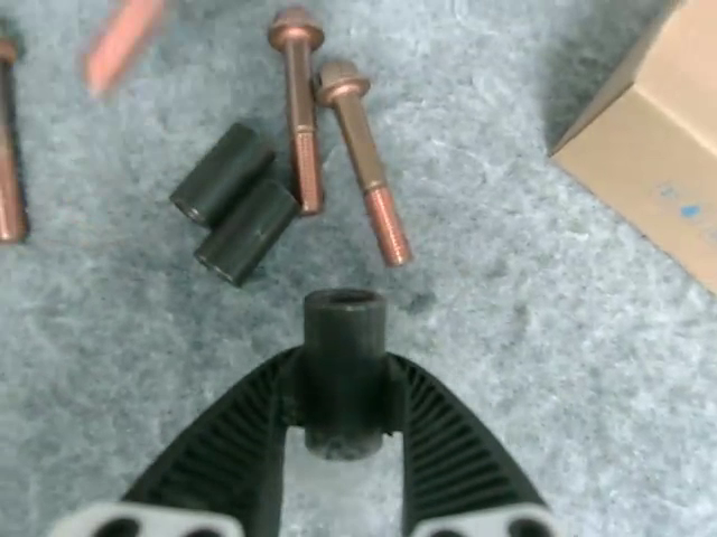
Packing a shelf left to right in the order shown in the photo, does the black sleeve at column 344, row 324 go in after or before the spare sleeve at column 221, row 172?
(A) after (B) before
A
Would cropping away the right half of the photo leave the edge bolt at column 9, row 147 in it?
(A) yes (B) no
A
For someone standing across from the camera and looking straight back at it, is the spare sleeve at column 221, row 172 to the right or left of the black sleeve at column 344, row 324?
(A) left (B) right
B
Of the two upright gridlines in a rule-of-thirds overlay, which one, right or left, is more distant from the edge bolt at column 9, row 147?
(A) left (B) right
B
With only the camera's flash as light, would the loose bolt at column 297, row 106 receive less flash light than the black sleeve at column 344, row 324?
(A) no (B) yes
B
